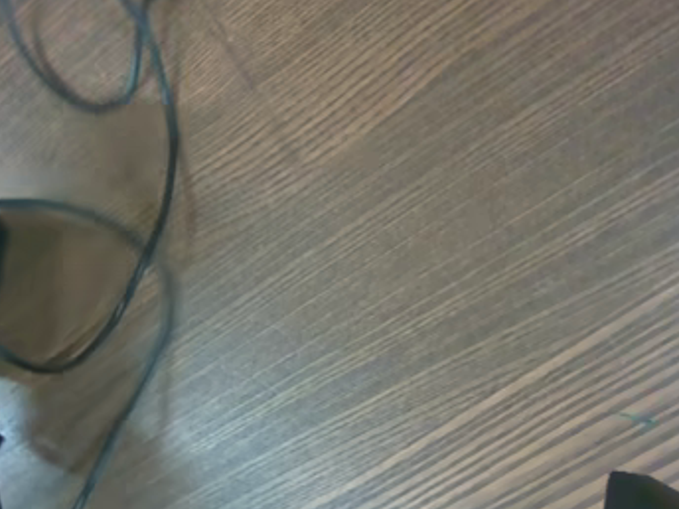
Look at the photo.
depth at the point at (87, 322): 30.1 cm
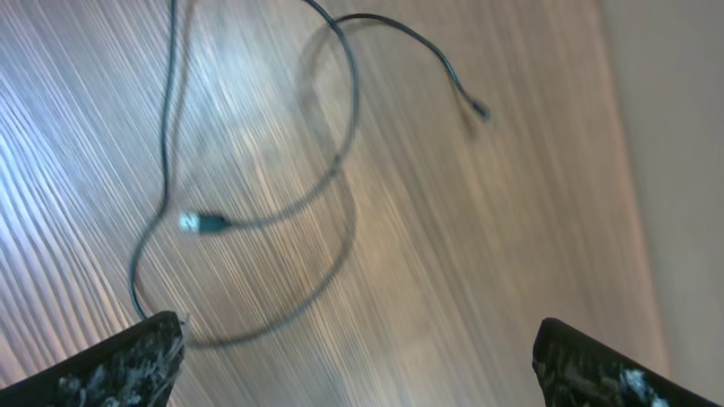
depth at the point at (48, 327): 25.5 cm
